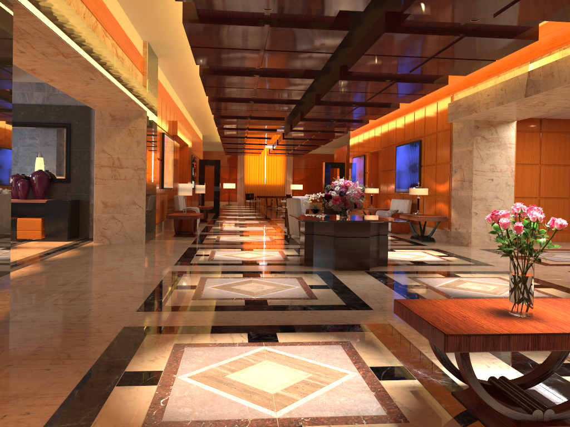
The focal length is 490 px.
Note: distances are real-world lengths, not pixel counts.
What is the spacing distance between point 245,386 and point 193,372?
40 cm

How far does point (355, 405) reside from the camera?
2.70 m

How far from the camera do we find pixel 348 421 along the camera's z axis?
251 cm

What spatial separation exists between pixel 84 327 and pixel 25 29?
9.92 feet

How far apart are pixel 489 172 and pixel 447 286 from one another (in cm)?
531

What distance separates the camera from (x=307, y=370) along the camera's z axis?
3216 mm

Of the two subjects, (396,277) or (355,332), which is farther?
(396,277)

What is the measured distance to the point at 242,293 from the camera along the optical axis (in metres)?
5.52

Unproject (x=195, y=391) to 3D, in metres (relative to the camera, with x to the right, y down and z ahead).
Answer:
(-0.52, 1.15, 2.86)

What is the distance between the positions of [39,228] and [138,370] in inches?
324

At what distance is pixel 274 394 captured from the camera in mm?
2832

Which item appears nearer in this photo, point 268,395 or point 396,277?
point 268,395

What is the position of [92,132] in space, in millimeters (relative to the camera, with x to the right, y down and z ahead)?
(-4338, -1394, 11126)

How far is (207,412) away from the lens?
2.59 m

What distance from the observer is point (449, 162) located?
11.7 meters

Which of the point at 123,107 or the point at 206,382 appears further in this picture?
the point at 123,107

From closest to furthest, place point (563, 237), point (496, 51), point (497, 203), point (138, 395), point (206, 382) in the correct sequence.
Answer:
point (138, 395), point (206, 382), point (496, 51), point (497, 203), point (563, 237)

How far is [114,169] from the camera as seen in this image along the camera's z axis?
10.1 meters

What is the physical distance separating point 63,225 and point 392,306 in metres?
7.80

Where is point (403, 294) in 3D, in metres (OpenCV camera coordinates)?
(1.36, 1.15, 5.64)

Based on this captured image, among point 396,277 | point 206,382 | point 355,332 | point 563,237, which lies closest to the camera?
point 206,382

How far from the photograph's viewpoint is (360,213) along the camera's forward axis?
790 inches

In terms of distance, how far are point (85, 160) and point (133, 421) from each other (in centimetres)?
957
